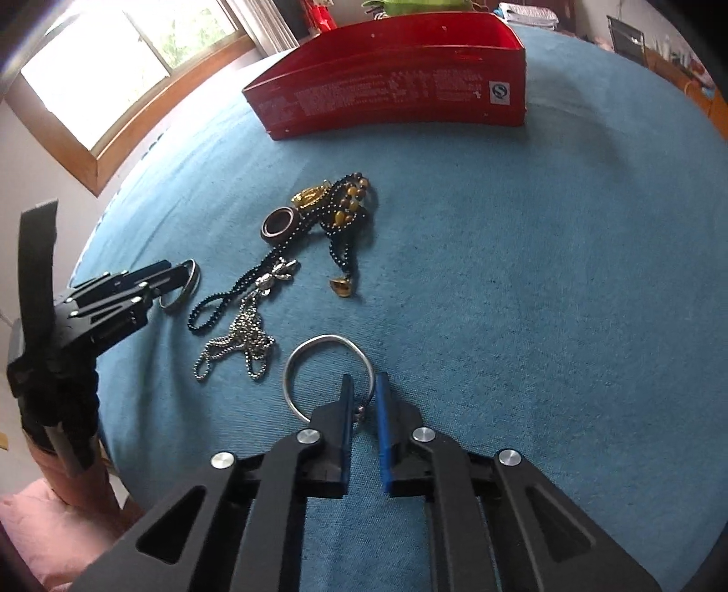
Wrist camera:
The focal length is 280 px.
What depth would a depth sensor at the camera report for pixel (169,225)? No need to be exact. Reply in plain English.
From where the picture was taken, pixel (169,225) is about 243mm away.
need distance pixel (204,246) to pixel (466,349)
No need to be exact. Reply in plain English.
In the real scene, pixel (204,246) and pixel (466,349) are separated by 208mm, point to point.
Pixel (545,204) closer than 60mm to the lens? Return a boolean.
false
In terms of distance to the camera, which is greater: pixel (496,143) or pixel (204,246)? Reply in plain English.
From the camera's viewpoint, the farther of pixel (496,143) and pixel (204,246) is pixel (204,246).
